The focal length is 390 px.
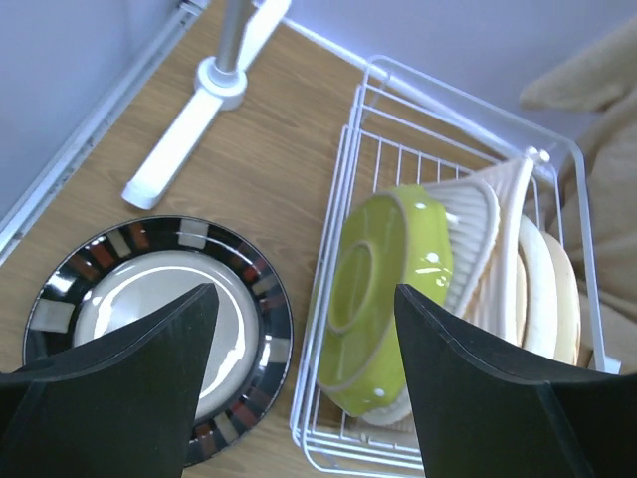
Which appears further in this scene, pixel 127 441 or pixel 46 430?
pixel 127 441

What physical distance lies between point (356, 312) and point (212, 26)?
1.410 feet

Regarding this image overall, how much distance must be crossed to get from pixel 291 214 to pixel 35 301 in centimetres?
25.7

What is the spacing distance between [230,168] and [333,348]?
245mm

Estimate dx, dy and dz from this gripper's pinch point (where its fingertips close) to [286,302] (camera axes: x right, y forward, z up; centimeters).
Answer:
(-2.9, 24.3, -4.0)

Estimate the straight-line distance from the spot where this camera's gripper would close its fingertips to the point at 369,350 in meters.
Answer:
0.132

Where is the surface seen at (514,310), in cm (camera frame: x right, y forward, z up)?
(11.1, 22.2, -3.8)

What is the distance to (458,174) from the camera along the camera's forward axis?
1.793 feet

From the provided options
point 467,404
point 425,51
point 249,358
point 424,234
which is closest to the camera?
point 467,404

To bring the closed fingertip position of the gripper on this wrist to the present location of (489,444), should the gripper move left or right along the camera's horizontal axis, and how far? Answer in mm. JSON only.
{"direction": "right", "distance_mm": 36}

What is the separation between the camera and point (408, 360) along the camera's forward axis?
13.0cm

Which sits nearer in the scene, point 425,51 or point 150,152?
point 150,152

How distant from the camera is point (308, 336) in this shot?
0.388m

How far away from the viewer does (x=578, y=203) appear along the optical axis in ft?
1.568

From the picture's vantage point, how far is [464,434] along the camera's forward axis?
0.259 feet

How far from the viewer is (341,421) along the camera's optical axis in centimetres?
38.6

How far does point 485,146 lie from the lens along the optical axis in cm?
61.1

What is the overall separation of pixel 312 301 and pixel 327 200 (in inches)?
5.32

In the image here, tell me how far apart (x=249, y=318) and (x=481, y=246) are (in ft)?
0.765

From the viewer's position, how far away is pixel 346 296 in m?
0.325

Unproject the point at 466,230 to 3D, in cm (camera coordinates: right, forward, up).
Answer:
(10.0, 26.8, 0.9)

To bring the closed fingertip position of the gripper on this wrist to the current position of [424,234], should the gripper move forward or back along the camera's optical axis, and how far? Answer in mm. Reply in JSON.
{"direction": "forward", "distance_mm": 111}

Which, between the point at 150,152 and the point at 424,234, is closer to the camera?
the point at 424,234

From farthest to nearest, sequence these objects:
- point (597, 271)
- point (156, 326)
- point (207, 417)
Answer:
point (597, 271)
point (207, 417)
point (156, 326)

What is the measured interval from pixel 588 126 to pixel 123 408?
1.866 ft

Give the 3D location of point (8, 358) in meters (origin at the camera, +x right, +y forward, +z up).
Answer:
(-0.261, 0.322, -0.096)

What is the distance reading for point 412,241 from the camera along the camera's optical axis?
0.259 m
